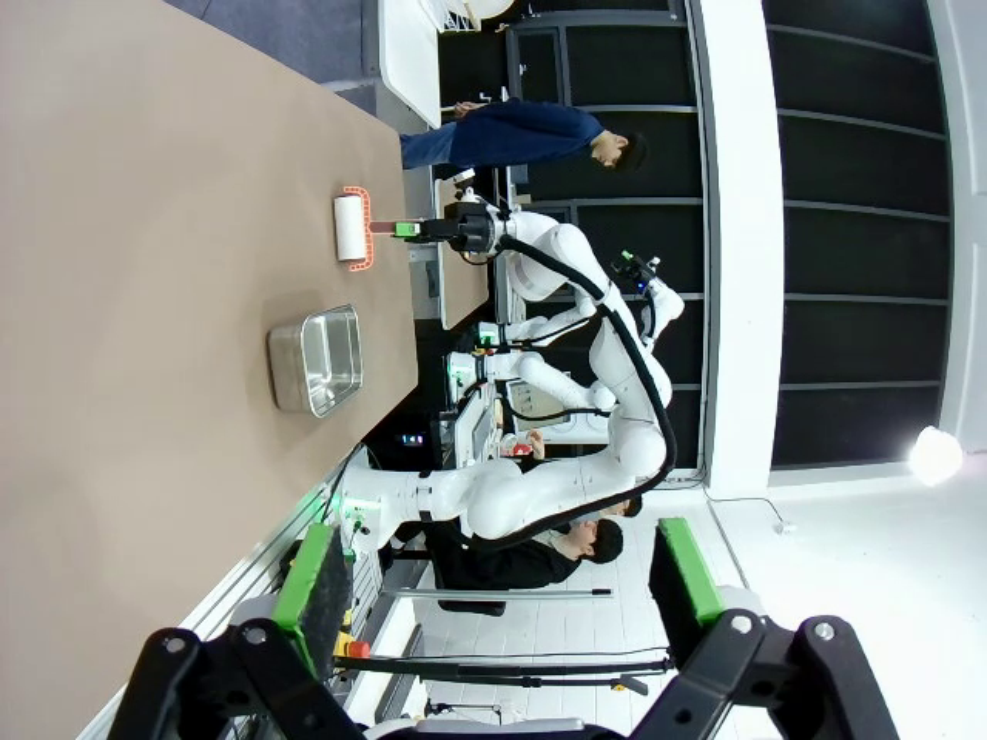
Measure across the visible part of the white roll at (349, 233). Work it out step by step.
Real span ≈ 10.5 cm
Endpoints: (347, 194), (351, 259)
Span in pixels = √((351 − 347)² + (259 − 194)²) = 65 px
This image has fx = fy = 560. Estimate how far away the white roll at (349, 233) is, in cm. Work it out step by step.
Distance = focal length × real span / span in pixels = 560 × 10.5 / 65 = 90.5 cm
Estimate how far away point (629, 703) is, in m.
2.222
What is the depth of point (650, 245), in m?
4.192
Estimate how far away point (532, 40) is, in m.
3.835
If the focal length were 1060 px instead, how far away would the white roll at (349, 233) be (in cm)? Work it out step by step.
Distance = focal length × real span / span in pixels = 1060 × 10.5 / 65 = 171.2 cm
